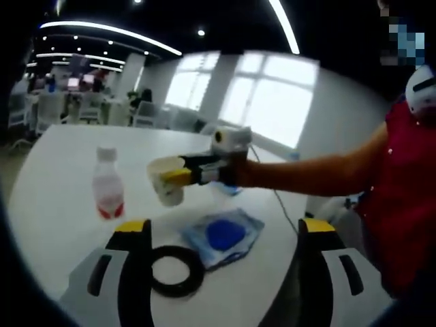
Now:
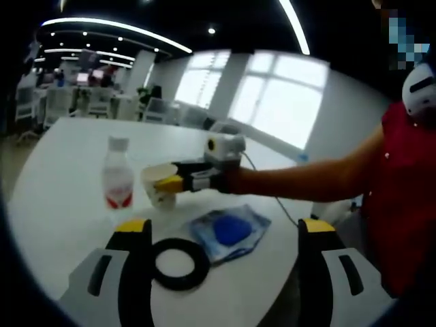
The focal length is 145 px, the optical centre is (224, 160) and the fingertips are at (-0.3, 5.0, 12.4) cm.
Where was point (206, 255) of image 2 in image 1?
[201, 261]
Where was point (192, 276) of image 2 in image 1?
[187, 283]
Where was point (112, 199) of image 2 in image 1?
[103, 210]
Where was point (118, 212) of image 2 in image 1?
[110, 222]
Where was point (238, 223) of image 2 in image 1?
[232, 227]
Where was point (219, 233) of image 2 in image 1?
[212, 238]
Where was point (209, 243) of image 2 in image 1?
[203, 249]
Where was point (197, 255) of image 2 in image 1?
[192, 262]
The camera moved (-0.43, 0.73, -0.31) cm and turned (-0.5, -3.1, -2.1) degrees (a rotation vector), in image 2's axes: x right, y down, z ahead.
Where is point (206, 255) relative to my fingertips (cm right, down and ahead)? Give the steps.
Same point in image 1: (201, 261)
Lens distortion: too large to triangulate
Estimated depth ≈ 21.6 cm
Right of the camera ≈ -3.1 cm
Down from the camera ≈ 17.0 cm
From the fingertips = (right, down, depth) - fingertips = (-3.1, 17.0, 21.6) - (-0.3, 5.0, 12.4) = (-2.8, 12.0, 9.2) cm
Between the fingers? no
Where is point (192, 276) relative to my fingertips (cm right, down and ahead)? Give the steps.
Same point in image 1: (187, 283)
Lens distortion: too large to triangulate
Estimated depth ≈ 16.9 cm
Right of the camera ≈ -5.0 cm
Down from the camera ≈ 18.3 cm
From the fingertips = (right, down, depth) - fingertips = (-5.0, 18.3, 16.9) - (-0.3, 5.0, 12.4) = (-4.7, 13.3, 4.5) cm
Between the fingers? no
